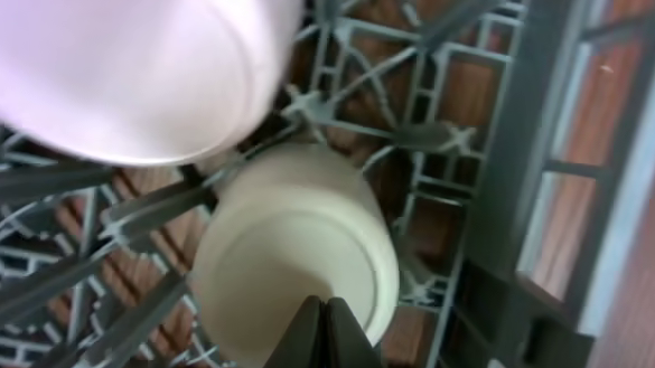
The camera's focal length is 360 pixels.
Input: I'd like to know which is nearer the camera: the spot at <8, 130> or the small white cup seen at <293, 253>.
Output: the small white cup seen at <293, 253>
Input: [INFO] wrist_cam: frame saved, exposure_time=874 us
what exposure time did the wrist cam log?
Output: The logged exposure time was 874 us.
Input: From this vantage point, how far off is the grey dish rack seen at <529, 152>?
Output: 16.5 centimeters
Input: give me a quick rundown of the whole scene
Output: Two whitish, rounded cup- or bowl-like items sit in a dark grey rack with an openwork base. A brown surface shows through the gaps and along the right side. A dark pointed tip, likely the gripper's, pokes in at the bottom edge.
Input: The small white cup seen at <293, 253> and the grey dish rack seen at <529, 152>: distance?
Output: 12.4 centimeters
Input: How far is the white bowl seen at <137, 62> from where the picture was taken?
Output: 10.5 centimeters
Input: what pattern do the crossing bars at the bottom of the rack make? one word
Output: Grid
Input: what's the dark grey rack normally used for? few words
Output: Holding dishes while they dry
